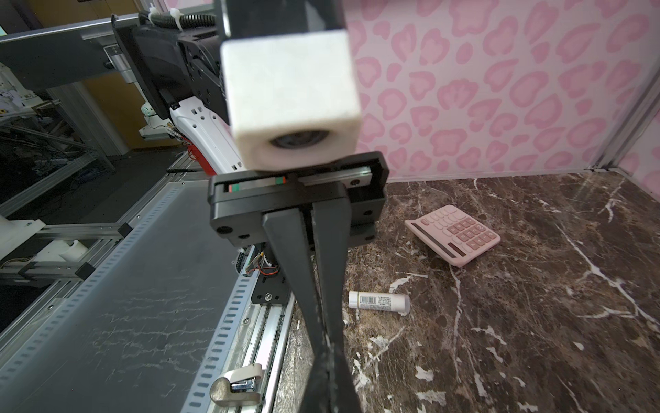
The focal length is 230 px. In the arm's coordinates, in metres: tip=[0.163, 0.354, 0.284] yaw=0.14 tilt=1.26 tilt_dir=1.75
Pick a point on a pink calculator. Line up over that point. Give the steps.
Pink calculator: pixel (448, 230)
Where the gripper would land: (328, 346)
Gap right in the image ~ 0.203 m
Gap up in the image ~ 0.258 m
Image right, in the arm's axes = (cos(yaw), sin(yaw)) = (cos(0.14), sin(0.14)) = (0.990, 0.140)
Image up, in the arm's axes = (-sin(yaw), cos(yaw)) = (-0.140, 0.990)
Move = gap right * image right + gap up * image up = 0.203 * (0.990, 0.140) + 0.258 * (-0.140, 0.990) = (0.165, 0.284) m
Target = tip + move = (0.163, 0.354) + (0.165, 0.284) = (0.328, 0.638) m
Distance to move = sqrt(0.165**2 + 0.284**2) = 0.328 m
Lined up to begin with (within 0.02 m)? 0.328 >= 0.02, so no
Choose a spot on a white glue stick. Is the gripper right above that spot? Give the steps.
White glue stick: pixel (363, 300)
Where the gripper would land: (328, 346)
Gap right in the image ~ 0.022 m
Gap up in the image ~ 0.136 m
Image right, in the arm's axes = (cos(yaw), sin(yaw)) = (cos(0.14), sin(0.14)) = (0.990, 0.140)
Image up, in the arm's axes = (-sin(yaw), cos(yaw)) = (-0.140, 0.990)
Move = gap right * image right + gap up * image up = 0.022 * (0.990, 0.140) + 0.136 * (-0.140, 0.990) = (0.003, 0.138) m
Target = tip + move = (0.163, 0.354) + (0.003, 0.138) = (0.166, 0.492) m
Distance to move = sqrt(0.003**2 + 0.138**2) = 0.138 m
Lined up (within 0.02 m)? 0.138 >= 0.02, so no
